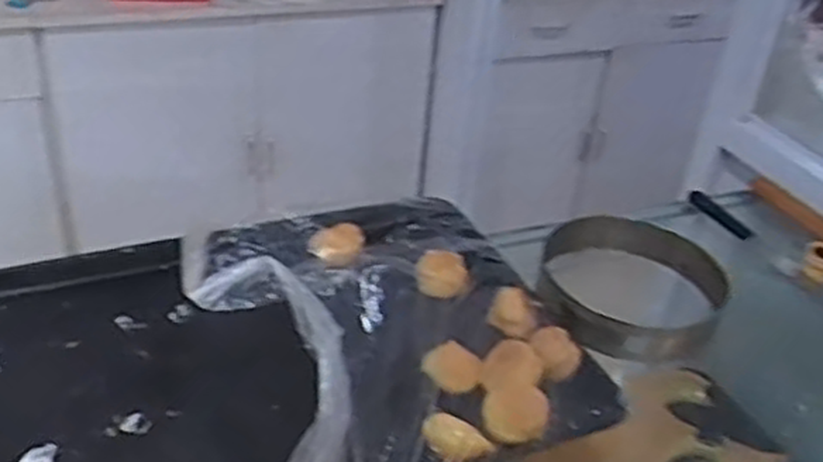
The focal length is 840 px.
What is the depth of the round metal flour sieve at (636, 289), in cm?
94.1
